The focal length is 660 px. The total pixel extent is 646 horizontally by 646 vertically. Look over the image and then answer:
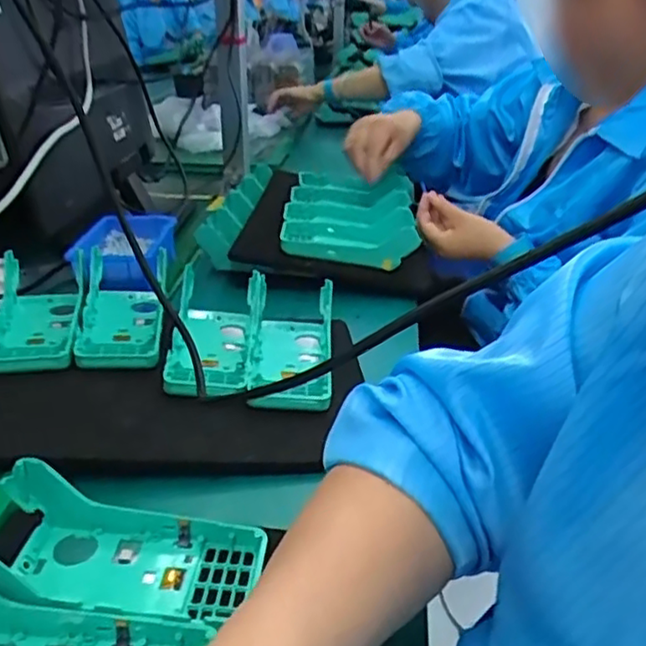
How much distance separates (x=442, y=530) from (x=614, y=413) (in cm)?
10.5

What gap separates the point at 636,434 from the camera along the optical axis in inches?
10.06

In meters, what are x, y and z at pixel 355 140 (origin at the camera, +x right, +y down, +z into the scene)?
(0.043, -0.244, 0.886)

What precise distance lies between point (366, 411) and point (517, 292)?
1.823ft

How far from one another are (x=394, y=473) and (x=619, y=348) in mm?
120

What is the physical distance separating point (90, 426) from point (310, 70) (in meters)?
1.575

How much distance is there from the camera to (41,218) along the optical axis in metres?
0.751

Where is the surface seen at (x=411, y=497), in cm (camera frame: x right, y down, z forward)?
(4.1, 8.2, 31.1)

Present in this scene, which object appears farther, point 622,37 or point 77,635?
point 622,37

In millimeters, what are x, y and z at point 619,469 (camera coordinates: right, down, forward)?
(116, 57, 259)

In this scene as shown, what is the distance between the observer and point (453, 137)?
1.055 metres

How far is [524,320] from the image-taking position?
0.333 metres

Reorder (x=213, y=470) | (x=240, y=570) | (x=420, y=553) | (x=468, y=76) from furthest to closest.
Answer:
(x=468, y=76) > (x=213, y=470) > (x=240, y=570) > (x=420, y=553)

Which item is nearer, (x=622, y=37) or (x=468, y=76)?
(x=622, y=37)

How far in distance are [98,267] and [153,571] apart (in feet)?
1.322

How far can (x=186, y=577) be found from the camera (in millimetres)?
411

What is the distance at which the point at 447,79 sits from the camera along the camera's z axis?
148.9 cm

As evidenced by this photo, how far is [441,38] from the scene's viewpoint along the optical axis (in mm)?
1530

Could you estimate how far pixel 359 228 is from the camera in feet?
2.851

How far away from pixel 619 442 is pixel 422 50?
142.1cm

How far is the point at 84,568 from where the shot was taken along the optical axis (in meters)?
0.413

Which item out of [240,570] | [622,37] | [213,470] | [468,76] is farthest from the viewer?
[468,76]

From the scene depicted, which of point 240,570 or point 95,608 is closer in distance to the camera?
point 95,608
